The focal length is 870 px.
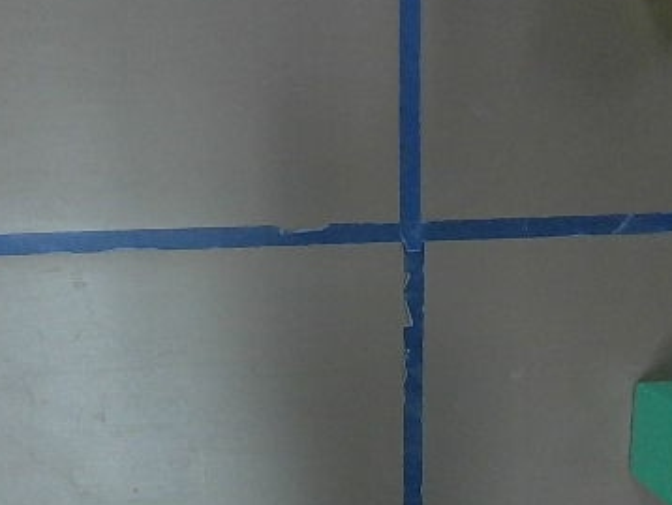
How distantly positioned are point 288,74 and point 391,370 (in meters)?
0.15

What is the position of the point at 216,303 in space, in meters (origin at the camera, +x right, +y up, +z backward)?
(-0.057, -0.024, -0.414)

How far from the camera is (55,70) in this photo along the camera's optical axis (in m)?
0.39

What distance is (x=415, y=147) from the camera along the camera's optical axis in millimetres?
415

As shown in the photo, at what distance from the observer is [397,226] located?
0.42m

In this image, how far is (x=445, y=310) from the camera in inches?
16.91

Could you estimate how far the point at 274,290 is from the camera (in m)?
0.42

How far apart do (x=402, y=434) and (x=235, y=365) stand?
91mm

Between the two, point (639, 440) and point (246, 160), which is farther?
point (639, 440)

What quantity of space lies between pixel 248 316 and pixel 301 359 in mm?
34

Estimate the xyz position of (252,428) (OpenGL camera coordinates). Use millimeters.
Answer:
(-41, -87, -426)

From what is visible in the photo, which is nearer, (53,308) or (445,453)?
(53,308)

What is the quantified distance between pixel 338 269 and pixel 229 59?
0.11 metres

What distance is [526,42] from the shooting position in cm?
41.4

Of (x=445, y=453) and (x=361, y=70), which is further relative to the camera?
(x=445, y=453)

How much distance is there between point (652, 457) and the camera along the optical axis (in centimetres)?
42.9

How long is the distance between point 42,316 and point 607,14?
30.0cm

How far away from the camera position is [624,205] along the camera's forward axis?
17.02 inches

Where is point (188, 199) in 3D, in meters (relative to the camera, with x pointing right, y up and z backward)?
(-0.069, 0.025, -0.405)

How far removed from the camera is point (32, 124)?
0.39 m

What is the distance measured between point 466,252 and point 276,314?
0.317 ft
